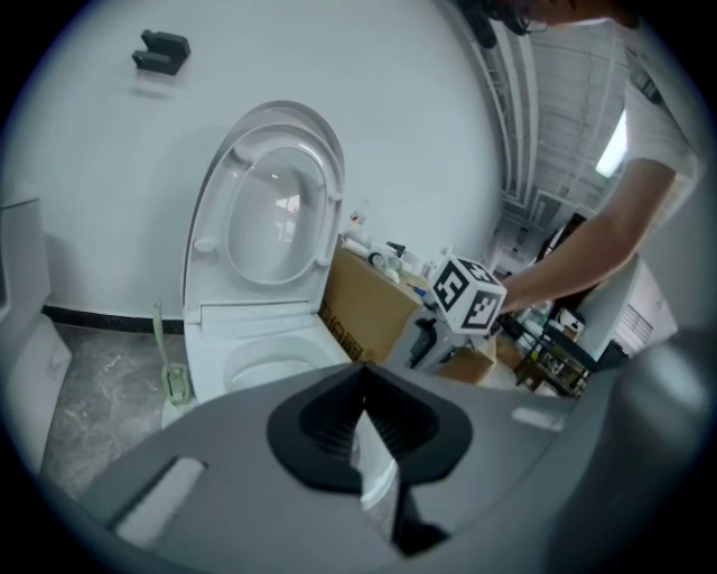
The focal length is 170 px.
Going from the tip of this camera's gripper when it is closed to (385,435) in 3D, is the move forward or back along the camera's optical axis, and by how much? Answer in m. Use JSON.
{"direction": "back", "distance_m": 0.028}

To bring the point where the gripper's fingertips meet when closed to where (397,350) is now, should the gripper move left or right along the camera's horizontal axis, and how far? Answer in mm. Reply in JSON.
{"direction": "right", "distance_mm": 56}

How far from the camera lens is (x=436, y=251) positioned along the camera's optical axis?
1644 millimetres

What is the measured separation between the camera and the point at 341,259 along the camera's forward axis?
0.561 meters

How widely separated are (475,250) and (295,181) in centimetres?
328.8

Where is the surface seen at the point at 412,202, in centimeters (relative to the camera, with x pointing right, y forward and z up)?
(36.5, 108.1, 55.7)

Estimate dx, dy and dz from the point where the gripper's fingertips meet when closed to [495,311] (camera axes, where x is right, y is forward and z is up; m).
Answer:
(0.167, 0.073, 0.016)

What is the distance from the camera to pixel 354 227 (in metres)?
0.764

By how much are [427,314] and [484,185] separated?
2.542m

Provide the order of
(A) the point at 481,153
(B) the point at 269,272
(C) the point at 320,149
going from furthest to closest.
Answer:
(A) the point at 481,153 → (B) the point at 269,272 → (C) the point at 320,149

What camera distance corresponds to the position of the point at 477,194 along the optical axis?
174.3 centimetres

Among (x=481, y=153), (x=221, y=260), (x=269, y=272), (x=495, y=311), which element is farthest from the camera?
(x=481, y=153)

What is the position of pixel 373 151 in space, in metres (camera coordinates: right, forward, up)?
(0.068, 0.725, 0.658)

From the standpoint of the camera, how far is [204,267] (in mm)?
276

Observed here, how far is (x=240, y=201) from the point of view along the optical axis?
12.46 inches

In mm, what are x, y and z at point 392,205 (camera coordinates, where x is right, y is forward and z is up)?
(202, 987, 478)

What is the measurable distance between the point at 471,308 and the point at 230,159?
45.7 cm

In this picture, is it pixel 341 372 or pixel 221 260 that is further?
pixel 221 260

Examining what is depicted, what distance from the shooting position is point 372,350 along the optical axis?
44.1cm

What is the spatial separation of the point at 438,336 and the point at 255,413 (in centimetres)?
24.2

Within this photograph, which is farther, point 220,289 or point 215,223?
point 220,289

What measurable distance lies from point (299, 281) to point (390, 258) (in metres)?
0.355

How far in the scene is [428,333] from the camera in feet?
0.825

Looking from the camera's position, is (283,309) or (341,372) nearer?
(341,372)

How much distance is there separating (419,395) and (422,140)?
4.262ft

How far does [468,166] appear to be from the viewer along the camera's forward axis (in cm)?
133.3

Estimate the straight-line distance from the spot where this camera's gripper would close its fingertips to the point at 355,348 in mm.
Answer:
395
